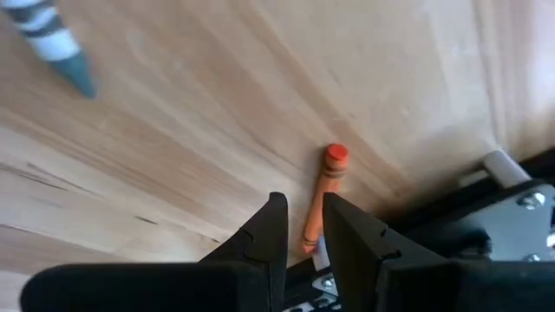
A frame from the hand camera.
tell me up or down in the wrist image to point at the grey-blue crayon near (33, 14)
[a] up
[b] down
Answer:
[a]
How far is the orange crayon near (336, 159) beyond where the jaws currently end, along the gripper axis?
Answer:
13 millimetres.
Q: lateral offset of the orange crayon near (336, 159) from the end effector's fingertips.
Answer:
11 millimetres to the right.
